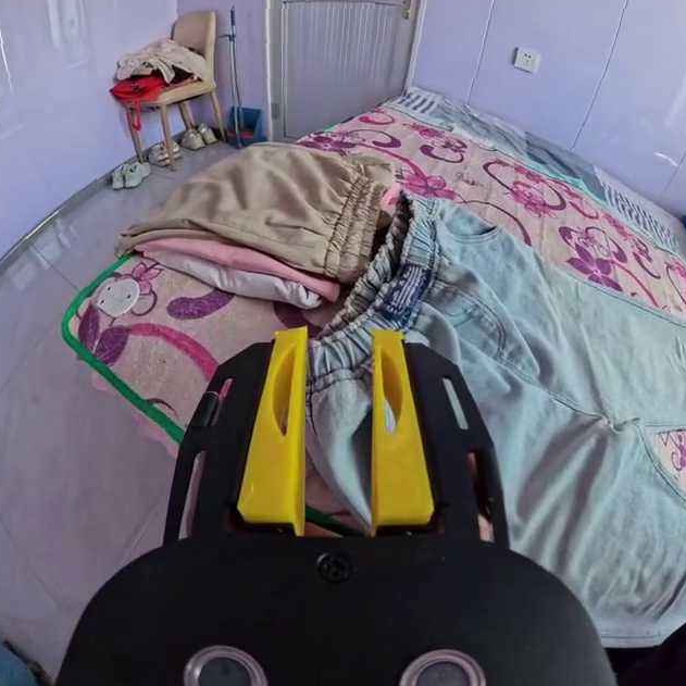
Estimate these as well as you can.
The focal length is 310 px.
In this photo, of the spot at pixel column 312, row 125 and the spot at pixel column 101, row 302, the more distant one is the spot at pixel column 312, row 125.
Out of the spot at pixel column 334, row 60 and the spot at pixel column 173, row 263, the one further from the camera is the spot at pixel column 334, row 60.
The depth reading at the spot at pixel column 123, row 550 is 62.7 cm.
